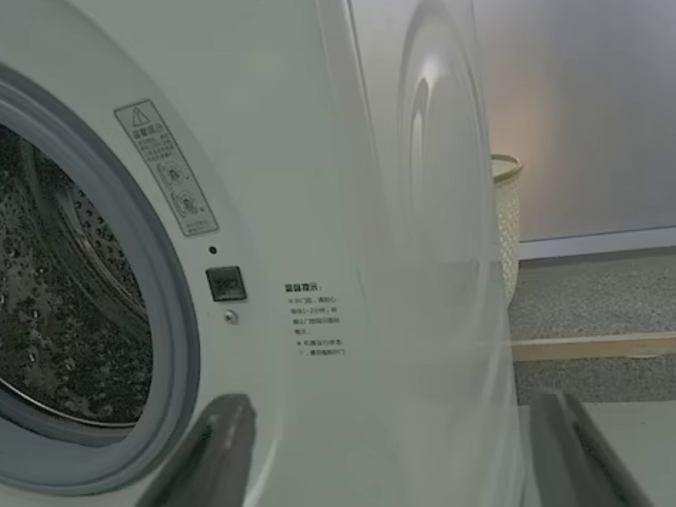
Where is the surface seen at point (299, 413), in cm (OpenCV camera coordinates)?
(-2.5, 10.0, 43.4)

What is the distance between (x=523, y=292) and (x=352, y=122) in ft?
3.019

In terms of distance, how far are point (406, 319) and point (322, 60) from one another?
0.567 ft

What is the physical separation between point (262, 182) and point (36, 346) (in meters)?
0.404

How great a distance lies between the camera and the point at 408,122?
473mm

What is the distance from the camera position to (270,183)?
15.23 inches

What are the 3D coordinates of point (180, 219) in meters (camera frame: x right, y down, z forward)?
(-0.095, -0.020, 0.435)

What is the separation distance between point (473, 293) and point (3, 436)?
0.429 metres

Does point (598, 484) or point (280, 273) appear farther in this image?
point (280, 273)

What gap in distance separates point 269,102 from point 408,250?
139mm

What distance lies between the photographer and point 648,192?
1.263 meters

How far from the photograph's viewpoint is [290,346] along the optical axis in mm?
419

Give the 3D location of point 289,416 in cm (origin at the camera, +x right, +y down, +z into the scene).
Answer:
(-3.1, 10.2, 43.7)

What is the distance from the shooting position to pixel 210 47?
1.219 feet

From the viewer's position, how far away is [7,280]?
26.80 inches

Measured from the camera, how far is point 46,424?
2.063 feet

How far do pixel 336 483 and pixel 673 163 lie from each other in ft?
3.421

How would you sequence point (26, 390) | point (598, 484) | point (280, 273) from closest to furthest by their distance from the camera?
point (598, 484) < point (280, 273) < point (26, 390)

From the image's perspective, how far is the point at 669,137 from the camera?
1.223 meters

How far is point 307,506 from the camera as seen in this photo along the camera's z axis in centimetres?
45.8

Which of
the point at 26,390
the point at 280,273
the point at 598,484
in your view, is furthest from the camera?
the point at 26,390
